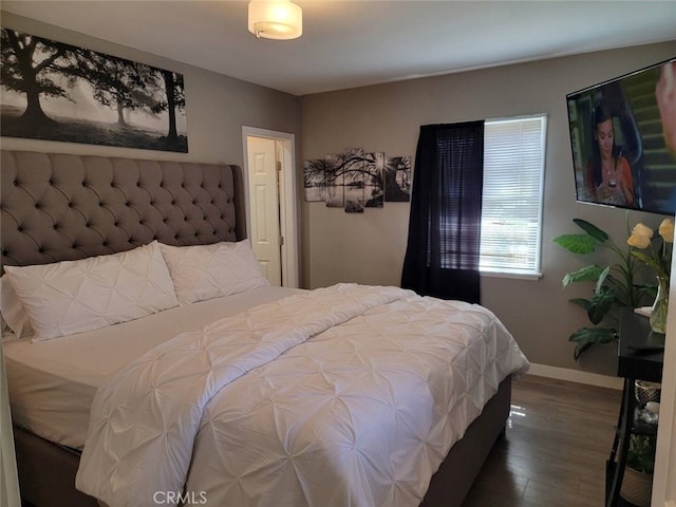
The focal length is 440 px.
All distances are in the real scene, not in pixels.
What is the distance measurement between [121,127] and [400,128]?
2.22m

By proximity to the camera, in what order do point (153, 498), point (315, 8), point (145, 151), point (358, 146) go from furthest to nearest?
point (358, 146), point (145, 151), point (315, 8), point (153, 498)

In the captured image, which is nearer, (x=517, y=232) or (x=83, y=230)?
(x=83, y=230)

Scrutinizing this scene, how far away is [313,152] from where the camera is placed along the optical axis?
4328 mm

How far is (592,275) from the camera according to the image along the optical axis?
3006 mm

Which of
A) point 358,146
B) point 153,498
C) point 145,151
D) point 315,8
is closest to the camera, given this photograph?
point 153,498

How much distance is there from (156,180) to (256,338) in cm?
169

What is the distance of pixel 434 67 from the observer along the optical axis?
339 cm

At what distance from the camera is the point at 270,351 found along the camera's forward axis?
172 cm

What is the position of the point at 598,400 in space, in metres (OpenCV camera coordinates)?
(1.82, 1.03, 3.05)

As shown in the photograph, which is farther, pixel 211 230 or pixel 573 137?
pixel 211 230

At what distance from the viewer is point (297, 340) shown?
188 centimetres

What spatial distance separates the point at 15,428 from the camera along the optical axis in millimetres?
1954

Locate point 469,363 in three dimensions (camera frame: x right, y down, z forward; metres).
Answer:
(0.59, 0.50, 1.97)

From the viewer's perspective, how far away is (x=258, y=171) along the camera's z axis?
449 centimetres

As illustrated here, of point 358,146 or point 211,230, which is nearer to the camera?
point 211,230

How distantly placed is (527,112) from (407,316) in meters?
2.05

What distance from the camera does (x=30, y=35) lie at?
7.71 ft

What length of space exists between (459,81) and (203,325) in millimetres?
2756

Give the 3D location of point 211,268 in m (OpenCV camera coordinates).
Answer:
(-0.86, 0.10, 2.96)

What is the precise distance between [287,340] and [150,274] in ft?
3.90

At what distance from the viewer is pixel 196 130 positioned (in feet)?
10.9

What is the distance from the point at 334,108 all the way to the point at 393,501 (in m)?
3.56
